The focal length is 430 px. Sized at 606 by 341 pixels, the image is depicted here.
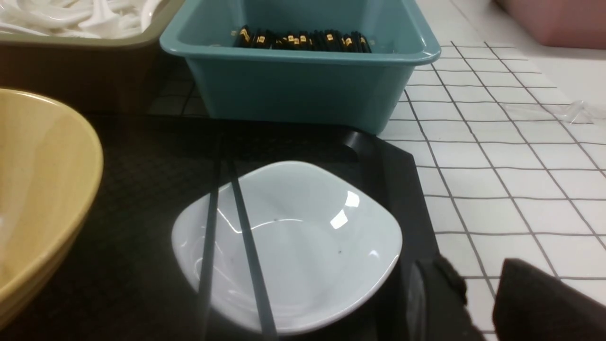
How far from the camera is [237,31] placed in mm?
592

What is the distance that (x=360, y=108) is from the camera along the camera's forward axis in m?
0.395

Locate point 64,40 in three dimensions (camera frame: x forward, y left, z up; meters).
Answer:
(0.343, 0.197, 0.109)

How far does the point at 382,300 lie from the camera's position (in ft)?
0.836

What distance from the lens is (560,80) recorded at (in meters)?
0.549

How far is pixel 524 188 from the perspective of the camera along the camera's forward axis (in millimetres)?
373

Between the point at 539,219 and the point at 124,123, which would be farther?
the point at 124,123

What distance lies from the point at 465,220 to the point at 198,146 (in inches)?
9.36

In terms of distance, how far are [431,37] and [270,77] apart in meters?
0.145

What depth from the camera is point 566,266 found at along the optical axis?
306mm

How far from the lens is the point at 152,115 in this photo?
411 mm

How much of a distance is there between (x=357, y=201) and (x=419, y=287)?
19.9 cm

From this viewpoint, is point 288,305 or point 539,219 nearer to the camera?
point 288,305

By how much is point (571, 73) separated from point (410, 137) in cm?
29.9

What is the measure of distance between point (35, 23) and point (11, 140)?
19.2 cm

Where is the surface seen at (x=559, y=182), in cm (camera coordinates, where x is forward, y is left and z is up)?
(38.2, -22.0, -0.3)

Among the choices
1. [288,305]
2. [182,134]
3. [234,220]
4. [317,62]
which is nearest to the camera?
[288,305]

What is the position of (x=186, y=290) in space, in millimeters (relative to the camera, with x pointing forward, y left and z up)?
(268, 78, -70)

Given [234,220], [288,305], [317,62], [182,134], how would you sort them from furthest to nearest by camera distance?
[182,134] > [317,62] > [234,220] > [288,305]

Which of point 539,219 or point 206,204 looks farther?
point 539,219

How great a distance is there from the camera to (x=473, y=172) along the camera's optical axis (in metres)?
0.387

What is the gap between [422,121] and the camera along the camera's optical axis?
0.454 m

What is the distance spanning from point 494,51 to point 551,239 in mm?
376
